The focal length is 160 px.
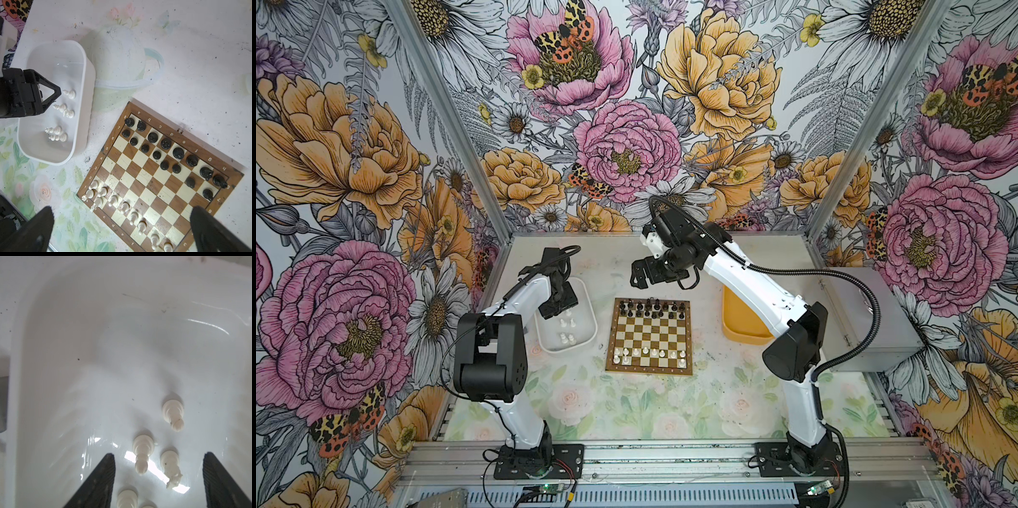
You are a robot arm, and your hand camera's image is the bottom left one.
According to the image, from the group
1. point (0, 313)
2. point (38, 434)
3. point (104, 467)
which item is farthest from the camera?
point (0, 313)

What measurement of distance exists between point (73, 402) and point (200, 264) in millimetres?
127

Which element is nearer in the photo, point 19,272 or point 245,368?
point 245,368

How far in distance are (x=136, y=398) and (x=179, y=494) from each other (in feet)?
0.333

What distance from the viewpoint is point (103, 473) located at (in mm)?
84

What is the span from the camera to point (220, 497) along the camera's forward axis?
6.8cm

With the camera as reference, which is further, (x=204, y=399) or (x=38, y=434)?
(x=204, y=399)

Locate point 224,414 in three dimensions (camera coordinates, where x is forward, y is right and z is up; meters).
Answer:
(0.139, 0.092, -0.029)

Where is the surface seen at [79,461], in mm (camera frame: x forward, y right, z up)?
(166, -39, -67)

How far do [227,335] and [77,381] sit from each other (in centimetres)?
13.0

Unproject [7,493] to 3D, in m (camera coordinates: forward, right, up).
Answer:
(0.102, -0.058, -0.053)

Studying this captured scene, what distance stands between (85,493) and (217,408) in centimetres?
12.1

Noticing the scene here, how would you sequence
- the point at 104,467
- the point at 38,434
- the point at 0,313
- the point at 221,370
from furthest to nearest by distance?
the point at 0,313, the point at 221,370, the point at 38,434, the point at 104,467

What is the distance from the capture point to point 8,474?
0.100 m

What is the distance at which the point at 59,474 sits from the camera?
0.479 ft

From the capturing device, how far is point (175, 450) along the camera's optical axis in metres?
0.154

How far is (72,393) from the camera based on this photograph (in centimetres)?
14.3

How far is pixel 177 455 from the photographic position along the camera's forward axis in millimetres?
153

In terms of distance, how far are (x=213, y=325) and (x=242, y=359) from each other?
3.9 cm

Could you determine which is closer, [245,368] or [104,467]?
[104,467]

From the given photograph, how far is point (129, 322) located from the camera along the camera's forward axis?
0.442ft

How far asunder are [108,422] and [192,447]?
0.272 ft

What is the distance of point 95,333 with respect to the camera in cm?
13.6
